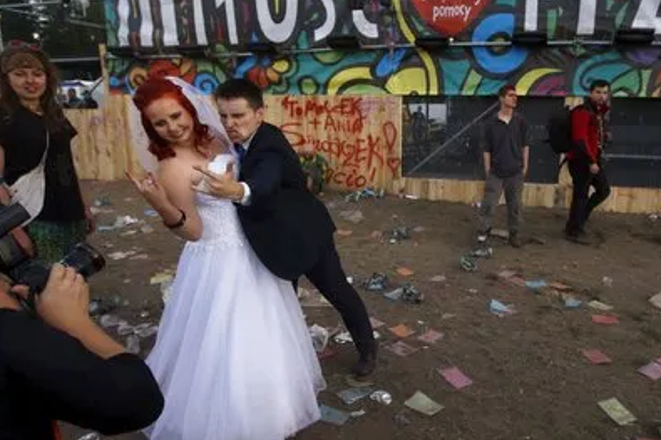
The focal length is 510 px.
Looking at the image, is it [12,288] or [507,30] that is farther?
[507,30]

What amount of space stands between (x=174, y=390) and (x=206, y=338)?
1.27 feet

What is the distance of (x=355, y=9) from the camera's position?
9.06m

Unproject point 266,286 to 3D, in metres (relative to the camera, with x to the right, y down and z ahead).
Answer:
(-0.32, 0.36, 2.82)

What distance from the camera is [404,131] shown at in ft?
30.2

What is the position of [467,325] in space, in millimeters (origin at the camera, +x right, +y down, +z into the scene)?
(1222, 930, 4382)

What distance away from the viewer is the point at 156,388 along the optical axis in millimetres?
1261

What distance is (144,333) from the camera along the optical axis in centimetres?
453

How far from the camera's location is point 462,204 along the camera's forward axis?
28.8 feet

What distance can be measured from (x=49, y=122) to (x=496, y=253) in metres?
4.82

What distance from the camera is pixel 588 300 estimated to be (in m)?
4.77

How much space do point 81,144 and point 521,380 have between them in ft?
37.3

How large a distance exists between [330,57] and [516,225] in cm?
503

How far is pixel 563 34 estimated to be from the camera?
785 centimetres

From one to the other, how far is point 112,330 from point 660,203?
25.9 feet

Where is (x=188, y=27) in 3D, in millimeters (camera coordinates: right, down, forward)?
(-2771, -3867, 10734)

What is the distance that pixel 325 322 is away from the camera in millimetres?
4591

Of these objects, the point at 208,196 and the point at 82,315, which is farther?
the point at 208,196

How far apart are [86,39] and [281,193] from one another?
48.4 meters

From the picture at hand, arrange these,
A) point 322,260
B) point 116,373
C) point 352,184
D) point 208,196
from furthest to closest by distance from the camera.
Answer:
point 352,184
point 322,260
point 208,196
point 116,373

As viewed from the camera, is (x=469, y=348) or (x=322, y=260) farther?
(x=469, y=348)

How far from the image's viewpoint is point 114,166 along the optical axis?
12.1 meters

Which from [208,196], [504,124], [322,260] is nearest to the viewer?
[208,196]
